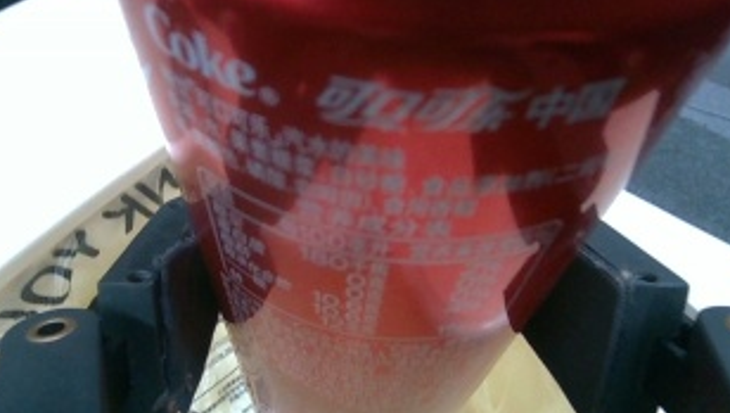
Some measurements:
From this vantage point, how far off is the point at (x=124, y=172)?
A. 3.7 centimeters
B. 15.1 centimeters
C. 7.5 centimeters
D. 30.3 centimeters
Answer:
B
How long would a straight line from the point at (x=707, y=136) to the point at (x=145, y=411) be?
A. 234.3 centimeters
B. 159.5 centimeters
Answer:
B
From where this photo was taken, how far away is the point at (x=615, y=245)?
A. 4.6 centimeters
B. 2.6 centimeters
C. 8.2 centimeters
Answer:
C
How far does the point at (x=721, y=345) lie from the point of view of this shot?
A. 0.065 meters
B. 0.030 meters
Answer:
A
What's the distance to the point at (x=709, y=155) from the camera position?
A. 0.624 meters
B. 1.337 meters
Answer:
B
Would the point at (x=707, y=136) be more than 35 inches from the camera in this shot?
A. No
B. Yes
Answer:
B
